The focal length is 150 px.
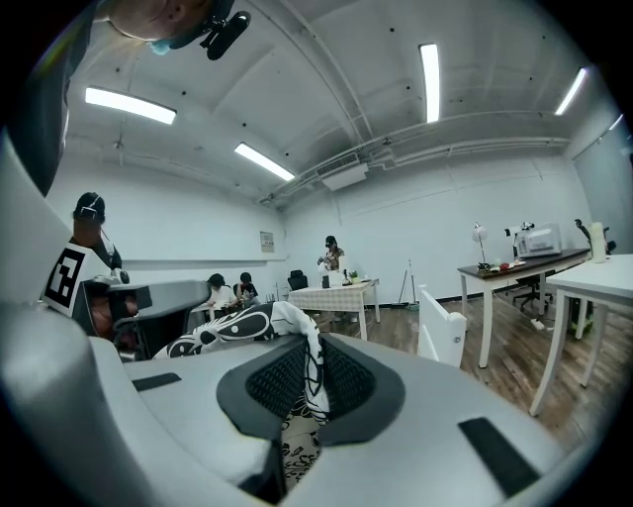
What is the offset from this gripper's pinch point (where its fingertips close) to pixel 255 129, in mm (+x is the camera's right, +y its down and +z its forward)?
(-1006, -2226, 1861)

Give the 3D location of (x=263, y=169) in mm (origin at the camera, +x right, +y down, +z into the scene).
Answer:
(-1154, -1951, 2944)

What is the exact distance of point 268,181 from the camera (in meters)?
3.366

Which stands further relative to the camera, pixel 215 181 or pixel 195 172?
pixel 215 181

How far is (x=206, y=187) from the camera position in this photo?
2562 mm

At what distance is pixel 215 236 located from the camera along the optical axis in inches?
105.31

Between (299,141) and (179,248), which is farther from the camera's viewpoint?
(299,141)

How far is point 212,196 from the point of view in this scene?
8.768 ft

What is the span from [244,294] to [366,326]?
2.205m

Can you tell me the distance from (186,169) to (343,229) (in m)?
3.521

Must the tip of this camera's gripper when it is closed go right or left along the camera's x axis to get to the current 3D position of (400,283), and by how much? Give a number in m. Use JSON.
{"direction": "right", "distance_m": 1.741}

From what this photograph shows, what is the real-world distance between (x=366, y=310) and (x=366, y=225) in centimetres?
187.1

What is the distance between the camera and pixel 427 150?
6.443 ft

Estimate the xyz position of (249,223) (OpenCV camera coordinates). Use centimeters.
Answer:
(-160.3, -83.5, 342.1)

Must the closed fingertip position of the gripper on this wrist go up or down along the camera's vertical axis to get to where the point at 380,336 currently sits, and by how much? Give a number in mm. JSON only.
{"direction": "down", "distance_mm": 999}

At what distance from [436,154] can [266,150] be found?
3270 mm

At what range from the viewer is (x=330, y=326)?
2502mm

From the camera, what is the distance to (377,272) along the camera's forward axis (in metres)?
3.062

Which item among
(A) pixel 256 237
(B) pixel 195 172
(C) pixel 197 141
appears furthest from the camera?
(A) pixel 256 237

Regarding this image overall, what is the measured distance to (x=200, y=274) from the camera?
2392mm

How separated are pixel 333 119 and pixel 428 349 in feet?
10.498

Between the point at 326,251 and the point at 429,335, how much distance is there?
3.388 meters

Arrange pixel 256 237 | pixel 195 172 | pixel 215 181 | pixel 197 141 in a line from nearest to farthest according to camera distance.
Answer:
pixel 197 141 < pixel 195 172 < pixel 215 181 < pixel 256 237

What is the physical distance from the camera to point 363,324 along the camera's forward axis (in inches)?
59.24

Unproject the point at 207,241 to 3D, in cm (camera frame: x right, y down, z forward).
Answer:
(-210.8, -32.1, 253.0)

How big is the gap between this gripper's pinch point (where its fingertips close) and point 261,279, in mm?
3714

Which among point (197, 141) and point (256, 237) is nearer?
point (197, 141)
